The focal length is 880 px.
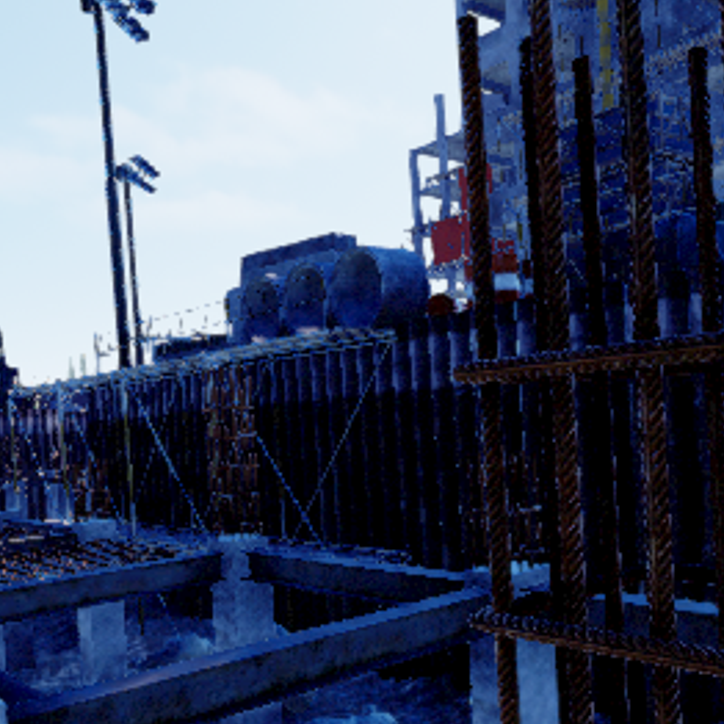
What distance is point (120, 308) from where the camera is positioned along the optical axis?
2665 cm

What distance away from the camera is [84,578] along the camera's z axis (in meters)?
10.8

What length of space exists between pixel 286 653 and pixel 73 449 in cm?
5138

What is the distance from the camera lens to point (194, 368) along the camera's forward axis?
21.4 metres

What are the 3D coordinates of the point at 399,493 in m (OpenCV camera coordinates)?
(0.72, 2.48, 16.02)

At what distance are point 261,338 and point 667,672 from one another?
784 inches

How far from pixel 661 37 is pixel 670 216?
97.1ft

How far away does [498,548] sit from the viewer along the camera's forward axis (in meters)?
1.38

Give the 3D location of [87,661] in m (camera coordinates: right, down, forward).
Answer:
(-4.89, 5.45, 15.73)

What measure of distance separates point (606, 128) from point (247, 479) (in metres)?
7.41

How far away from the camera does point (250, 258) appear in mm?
26936

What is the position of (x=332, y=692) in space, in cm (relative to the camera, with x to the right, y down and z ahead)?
(-51, 616, 1583)

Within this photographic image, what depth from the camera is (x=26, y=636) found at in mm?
19615

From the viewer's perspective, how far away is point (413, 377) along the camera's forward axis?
15502 millimetres

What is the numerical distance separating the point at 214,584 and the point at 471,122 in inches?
451

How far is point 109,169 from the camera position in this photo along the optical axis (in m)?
27.0

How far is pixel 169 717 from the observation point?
600cm
